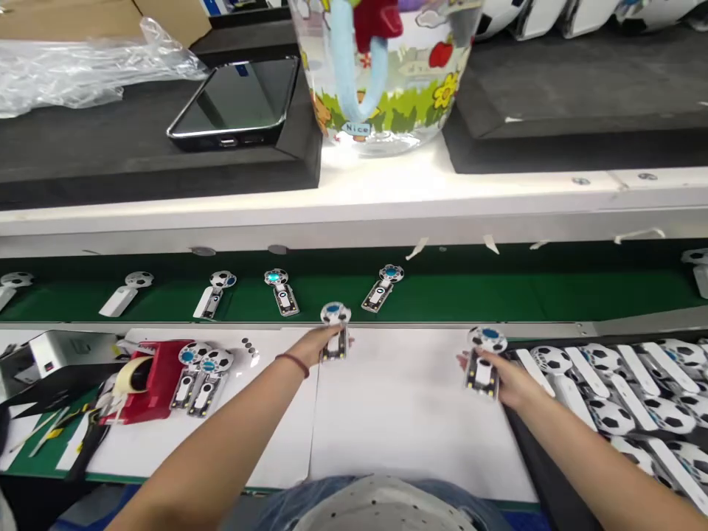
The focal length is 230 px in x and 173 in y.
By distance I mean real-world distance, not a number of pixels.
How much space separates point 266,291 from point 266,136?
616mm

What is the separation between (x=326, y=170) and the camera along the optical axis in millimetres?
149

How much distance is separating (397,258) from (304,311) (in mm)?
341

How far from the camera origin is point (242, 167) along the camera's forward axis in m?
0.120

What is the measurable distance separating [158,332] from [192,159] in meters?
0.735

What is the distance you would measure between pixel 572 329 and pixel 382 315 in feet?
1.457

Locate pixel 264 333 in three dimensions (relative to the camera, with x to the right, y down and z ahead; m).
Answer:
(-0.231, 0.235, 0.590)

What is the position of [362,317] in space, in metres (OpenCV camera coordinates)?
(0.023, 0.203, 0.681)

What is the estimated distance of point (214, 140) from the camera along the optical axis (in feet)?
0.487

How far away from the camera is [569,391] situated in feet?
1.457

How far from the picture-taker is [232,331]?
1.951 ft

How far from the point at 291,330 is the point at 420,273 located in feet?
1.292

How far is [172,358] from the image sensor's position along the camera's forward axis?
0.513 meters

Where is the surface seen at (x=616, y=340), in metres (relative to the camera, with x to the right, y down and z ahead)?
(0.585, 0.222, 0.531)

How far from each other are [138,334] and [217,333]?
23.7 centimetres

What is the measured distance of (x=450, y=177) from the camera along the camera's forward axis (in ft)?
0.446

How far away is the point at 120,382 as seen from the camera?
0.450m

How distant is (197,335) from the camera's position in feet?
1.937
